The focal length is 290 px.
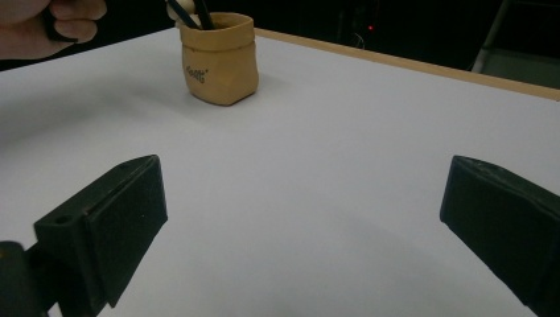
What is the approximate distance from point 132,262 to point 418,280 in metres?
0.138

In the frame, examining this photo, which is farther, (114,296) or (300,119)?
(300,119)

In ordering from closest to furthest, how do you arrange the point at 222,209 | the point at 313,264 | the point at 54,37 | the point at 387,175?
1. the point at 313,264
2. the point at 222,209
3. the point at 387,175
4. the point at 54,37

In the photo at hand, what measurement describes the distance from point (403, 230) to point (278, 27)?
136.1 cm

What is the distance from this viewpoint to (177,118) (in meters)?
0.288

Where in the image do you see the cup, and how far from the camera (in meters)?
(219, 58), 0.274 meters

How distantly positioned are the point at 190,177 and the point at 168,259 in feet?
0.229

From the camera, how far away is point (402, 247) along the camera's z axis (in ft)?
0.539

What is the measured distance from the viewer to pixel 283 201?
0.196 meters

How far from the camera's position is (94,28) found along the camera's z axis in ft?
0.911

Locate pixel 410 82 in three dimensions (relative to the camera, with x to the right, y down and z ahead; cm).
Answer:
(15.5, -9.0, 34.0)

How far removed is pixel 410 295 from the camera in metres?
0.143

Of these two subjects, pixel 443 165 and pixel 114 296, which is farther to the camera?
pixel 443 165

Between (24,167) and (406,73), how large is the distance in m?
0.407

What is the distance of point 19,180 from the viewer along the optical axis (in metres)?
0.219

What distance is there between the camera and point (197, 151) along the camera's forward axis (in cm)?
24.3

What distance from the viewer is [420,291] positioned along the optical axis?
14.4 cm

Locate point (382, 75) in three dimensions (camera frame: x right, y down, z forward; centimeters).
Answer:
(12.9, -10.3, 35.9)
